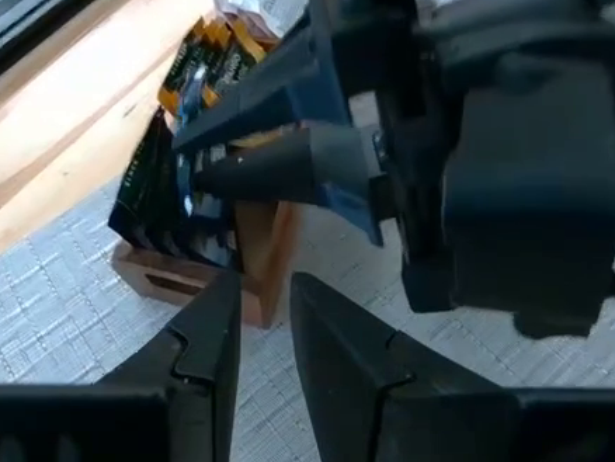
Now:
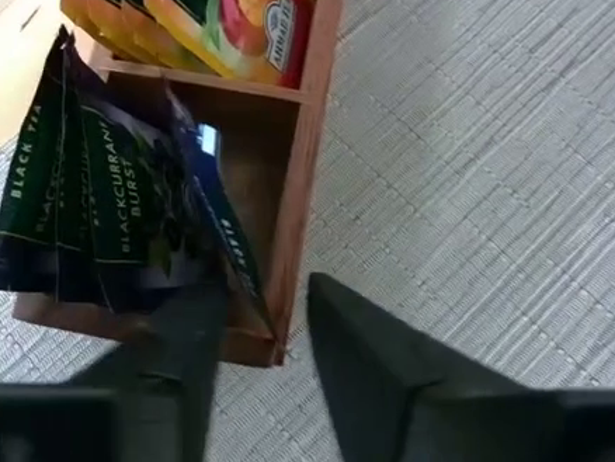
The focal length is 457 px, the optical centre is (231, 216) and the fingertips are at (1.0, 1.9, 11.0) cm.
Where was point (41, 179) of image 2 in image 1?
[141, 179]
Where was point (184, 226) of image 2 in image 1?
[216, 222]
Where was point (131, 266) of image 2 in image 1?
[184, 235]
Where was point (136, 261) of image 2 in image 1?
[190, 230]
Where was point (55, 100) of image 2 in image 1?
[153, 140]
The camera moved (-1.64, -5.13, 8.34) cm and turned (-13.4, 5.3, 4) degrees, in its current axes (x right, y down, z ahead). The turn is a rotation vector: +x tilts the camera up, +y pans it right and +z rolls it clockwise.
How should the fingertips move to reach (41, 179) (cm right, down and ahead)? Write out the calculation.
In image 1: (141, 179)
Lens distortion: small
Corrected for the turn = (141, 179) rotated by (13.4, -5.3, -4) degrees = (84, 74)
Parallax in y = 74 - 179 = -105 px
Pixels from centre = 74 - 216 = -142 px
Depth = (focal length * move down - pixels from centre * move ahead) / parallax = (457 * (-5.13) - (-142) * 8.34) / (-105) = (-2344.41 - (-1184.28)) / (-105) = -1160.13 / (-105) = 11.0 cm
Right of the camera = (x - centre x) * depth / focal length = (41 - 231) * 11.0 / 457 = -4.6 cm
Down from the camera = (y - centre y) * depth / focal length = (179 - 216) * 11.0 / 457 = -0.9 cm
From the fingertips = (right, down, depth) - fingertips = (-4.6, -0.9, 11.0) - (1.0, 1.9, 11.0) = (-5.6, -2.8, 0.0) cm
Between the fingers? no
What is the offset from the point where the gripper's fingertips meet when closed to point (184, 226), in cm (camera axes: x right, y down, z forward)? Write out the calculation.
In image 1: (216, 222)
Lens distortion: small
Corrected for the turn = (216, 222) rotated by (13.4, -5.3, -4) degrees = (169, 116)
Parallax in y = 116 - 226 = -110 px
Pixels from centre = 116 - 216 = -100 px
Depth = (focal length * move down - pixels from centre * move ahead) / parallax = (457 * (-5.13) - (-100) * 8.34) / (-110) = (-2344.41 - (-834)) / (-110) = -1510.41 / (-110) = 13.7 cm
Right of the camera = (x - centre x) * depth / focal length = (184 - 231) * 13.7 / 457 = -1.4 cm
Down from the camera = (y - centre y) * depth / focal length = (226 - 216) * 13.7 / 457 = 0.3 cm
From the fingertips = (right, down, depth) - fingertips = (-1.4, 0.3, 13.7) - (1.0, 1.9, 11.0) = (-2.4, -1.6, 2.7) cm
Between the fingers? no
